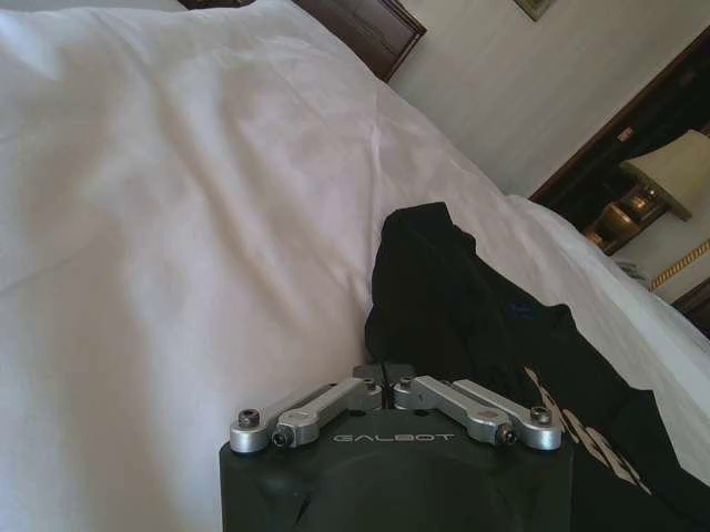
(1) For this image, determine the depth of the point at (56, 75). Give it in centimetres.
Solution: About 23.2 cm.
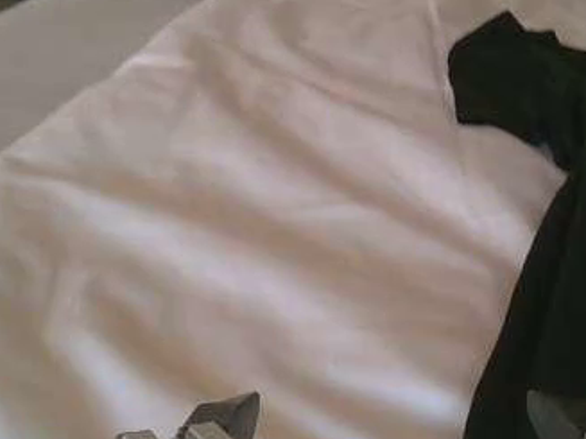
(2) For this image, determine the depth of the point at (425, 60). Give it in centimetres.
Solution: About 66.4 cm.
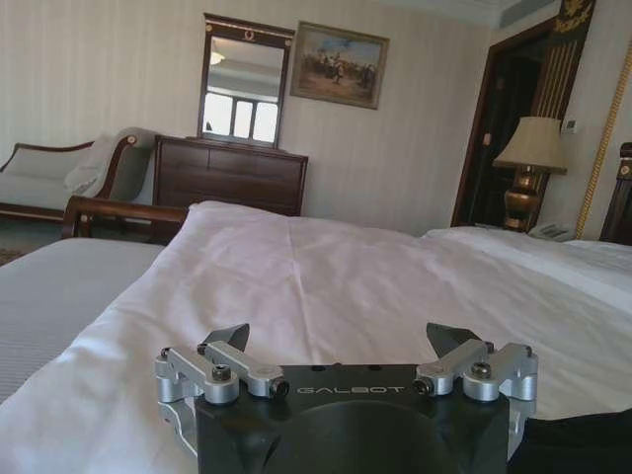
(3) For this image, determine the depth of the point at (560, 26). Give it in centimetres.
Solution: About 264.1 cm.
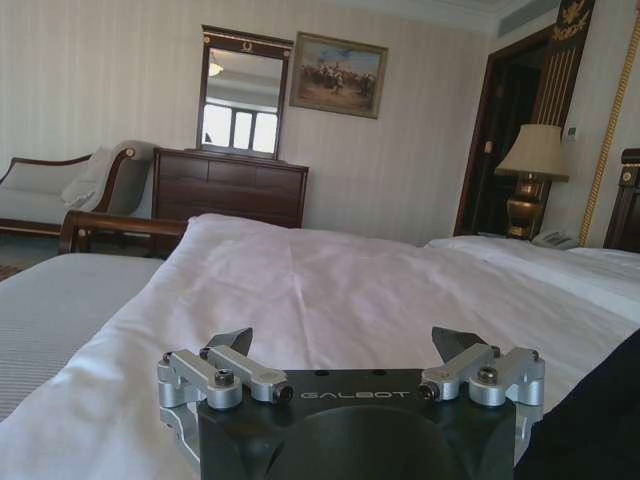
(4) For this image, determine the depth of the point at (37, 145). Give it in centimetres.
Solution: About 318.7 cm.
